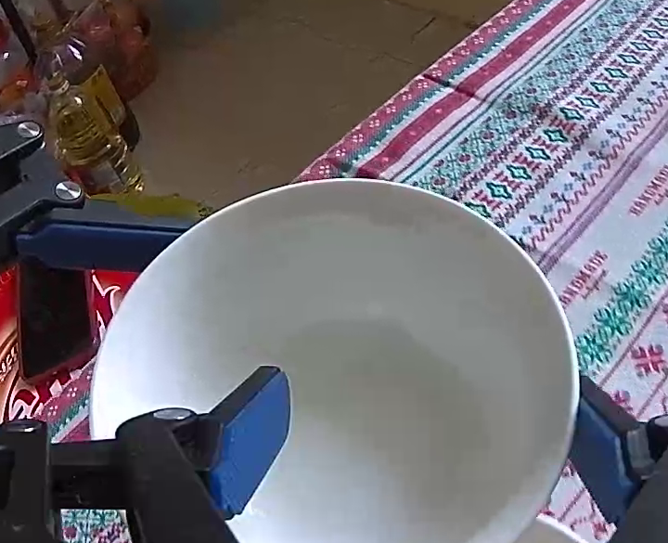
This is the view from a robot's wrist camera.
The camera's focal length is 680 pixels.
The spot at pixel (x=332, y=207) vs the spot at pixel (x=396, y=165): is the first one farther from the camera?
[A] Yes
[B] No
B
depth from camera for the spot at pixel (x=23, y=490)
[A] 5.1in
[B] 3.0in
B
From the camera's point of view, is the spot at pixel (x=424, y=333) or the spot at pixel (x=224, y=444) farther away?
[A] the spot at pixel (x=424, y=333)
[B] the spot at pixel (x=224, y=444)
A
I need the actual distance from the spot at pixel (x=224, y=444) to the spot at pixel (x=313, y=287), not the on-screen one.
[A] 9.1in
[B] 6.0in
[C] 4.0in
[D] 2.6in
D
